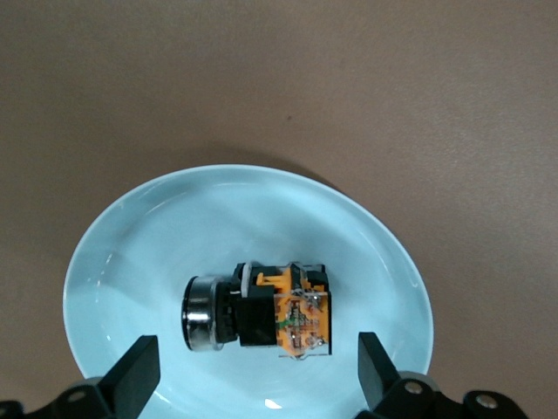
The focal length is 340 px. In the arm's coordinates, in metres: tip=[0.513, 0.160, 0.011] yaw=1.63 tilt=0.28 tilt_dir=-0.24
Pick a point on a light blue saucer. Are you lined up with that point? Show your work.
Light blue saucer: pixel (131, 236)
Where the gripper would land: (260, 341)
Error right in the picture ≈ -0.067 m
Error up in the picture ≈ 0.046 m
Picture right, in the arm's axes = (cos(yaw), sin(yaw)) = (cos(1.63), sin(1.63)) = (-0.059, 0.998)
Picture up, in the arm's axes = (-sin(yaw), cos(yaw)) = (-0.998, -0.059)
Move = error right × picture right + error up × picture up = -0.067 × (-0.059, 0.998) + 0.046 × (-0.998, -0.059) = (-0.042, -0.070) m
Target = tip + move = (0.513, 0.160) + (-0.042, -0.070) = (0.471, 0.090) m
Distance to move = √((-0.042)² + (-0.070)²) = 0.082 m
Lined up (within 0.02 m)? 0.082 ≥ 0.02, so no
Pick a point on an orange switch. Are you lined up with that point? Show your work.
Orange switch: pixel (261, 307)
Where the gripper would land: (260, 341)
Error right in the picture ≈ 0.002 m
Error up in the picture ≈ 0.025 m
Picture right, in the arm's axes = (cos(yaw), sin(yaw)) = (cos(1.63), sin(1.63)) = (-0.059, 0.998)
Picture up, in the arm's axes = (-sin(yaw), cos(yaw)) = (-0.998, -0.059)
Move = error right × picture right + error up × picture up = 0.002 × (-0.059, 0.998) + 0.025 × (-0.998, -0.059) = (-0.025, 0.001) m
Target = tip + move = (0.513, 0.160) + (-0.025, 0.001) = (0.488, 0.161) m
Distance to move = √((-0.025)² + 0.001²) = 0.025 m
Lined up (within 0.02 m)? 0.025 ≥ 0.02, so no
